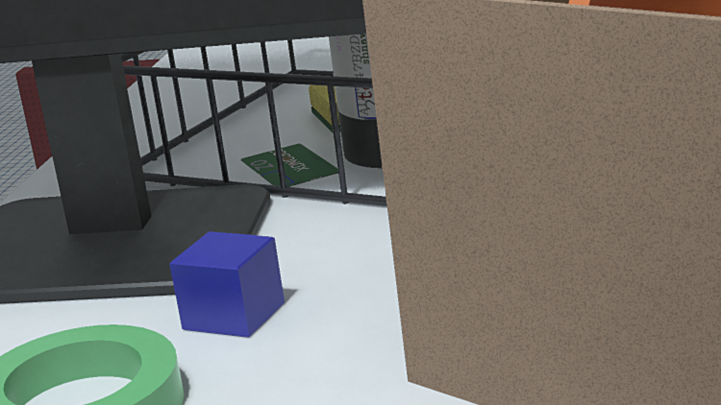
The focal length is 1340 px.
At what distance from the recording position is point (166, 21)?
88.6cm

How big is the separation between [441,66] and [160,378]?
0.232 metres

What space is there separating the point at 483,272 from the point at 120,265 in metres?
0.326

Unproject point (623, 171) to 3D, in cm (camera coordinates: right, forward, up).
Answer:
(11.5, 58.9, 1.4)

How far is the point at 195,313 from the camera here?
32.10 inches

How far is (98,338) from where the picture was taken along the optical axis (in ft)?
2.545

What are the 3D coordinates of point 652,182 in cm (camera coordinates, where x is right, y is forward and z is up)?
(12.6, 58.1, 0.9)

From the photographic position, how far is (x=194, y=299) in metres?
0.811

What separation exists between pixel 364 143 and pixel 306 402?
1.163 ft

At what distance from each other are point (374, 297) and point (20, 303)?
24.0 cm

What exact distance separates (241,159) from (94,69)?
0.690 feet

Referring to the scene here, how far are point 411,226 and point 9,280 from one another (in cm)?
34.1

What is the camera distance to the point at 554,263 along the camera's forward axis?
63.5 cm

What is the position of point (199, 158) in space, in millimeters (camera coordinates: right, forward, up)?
(-134, 1118, 36)

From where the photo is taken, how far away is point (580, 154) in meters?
0.601

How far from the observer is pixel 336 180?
103.3cm

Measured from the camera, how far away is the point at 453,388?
2.341ft

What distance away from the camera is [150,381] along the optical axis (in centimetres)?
72.0
